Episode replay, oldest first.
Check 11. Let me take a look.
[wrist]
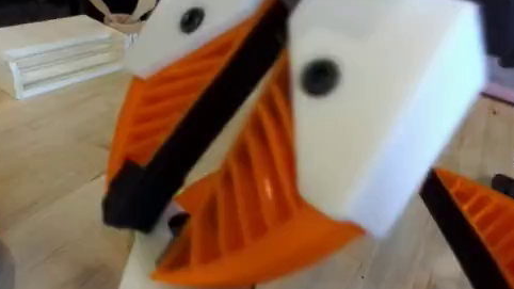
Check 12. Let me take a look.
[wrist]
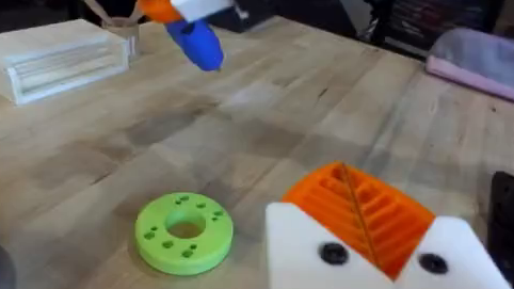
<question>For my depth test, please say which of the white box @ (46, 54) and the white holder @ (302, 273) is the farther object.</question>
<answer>The white box</answer>
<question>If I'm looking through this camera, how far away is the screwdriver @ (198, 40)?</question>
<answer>40.7 centimetres</answer>
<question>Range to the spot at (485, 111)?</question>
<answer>73.6 centimetres</answer>
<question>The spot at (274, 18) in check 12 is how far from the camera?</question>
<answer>103.3 centimetres</answer>
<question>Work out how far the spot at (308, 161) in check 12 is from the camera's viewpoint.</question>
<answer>51.1 centimetres</answer>
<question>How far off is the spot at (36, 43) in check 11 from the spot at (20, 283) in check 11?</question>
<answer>37.1 centimetres</answer>
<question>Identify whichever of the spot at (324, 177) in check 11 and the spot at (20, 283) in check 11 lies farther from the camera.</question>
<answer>The spot at (20, 283) in check 11</answer>
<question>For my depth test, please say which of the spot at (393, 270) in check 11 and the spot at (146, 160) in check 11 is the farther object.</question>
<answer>The spot at (393, 270) in check 11</answer>
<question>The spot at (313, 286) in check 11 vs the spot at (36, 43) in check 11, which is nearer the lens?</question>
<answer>The spot at (313, 286) in check 11</answer>
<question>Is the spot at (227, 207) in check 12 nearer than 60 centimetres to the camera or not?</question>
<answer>Yep</answer>
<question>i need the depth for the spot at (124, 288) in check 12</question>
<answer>31.6 centimetres</answer>
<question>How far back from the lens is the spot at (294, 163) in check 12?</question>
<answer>50.2 centimetres</answer>
